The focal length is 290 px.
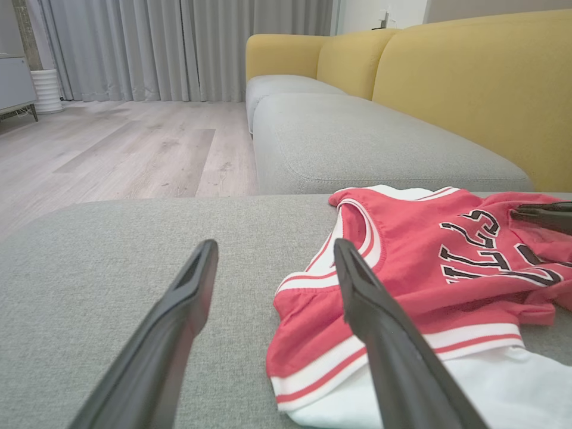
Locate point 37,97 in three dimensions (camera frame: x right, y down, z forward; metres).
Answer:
(-2.004, -0.949, 2.241)

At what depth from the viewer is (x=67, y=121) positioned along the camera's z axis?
2301 mm

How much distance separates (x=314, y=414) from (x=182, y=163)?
1.57 m

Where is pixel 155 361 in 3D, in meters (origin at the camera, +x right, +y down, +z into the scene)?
(-0.028, 0.031, 0.059)

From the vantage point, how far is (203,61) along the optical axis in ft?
10.64

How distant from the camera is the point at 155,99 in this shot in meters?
3.34

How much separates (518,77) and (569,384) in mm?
841

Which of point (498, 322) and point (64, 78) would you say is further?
point (64, 78)

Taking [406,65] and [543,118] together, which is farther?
[406,65]

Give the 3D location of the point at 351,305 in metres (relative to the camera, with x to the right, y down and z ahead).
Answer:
(0.019, 0.027, 0.084)

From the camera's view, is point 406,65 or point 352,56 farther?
point 352,56

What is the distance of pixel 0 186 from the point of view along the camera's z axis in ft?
4.00

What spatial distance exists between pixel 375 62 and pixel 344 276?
1.69 m

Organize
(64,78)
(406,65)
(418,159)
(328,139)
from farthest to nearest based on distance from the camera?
1. (64,78)
2. (406,65)
3. (328,139)
4. (418,159)

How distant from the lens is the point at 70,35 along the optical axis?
291.3cm

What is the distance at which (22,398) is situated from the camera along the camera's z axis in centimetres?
14.2

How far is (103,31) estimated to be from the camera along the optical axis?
2.95m

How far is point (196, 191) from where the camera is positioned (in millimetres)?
1254

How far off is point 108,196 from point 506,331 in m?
1.34

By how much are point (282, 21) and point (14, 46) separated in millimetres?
2521

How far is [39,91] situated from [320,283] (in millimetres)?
3312

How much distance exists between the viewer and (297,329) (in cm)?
16.8

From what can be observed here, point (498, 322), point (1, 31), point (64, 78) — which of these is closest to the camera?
point (498, 322)
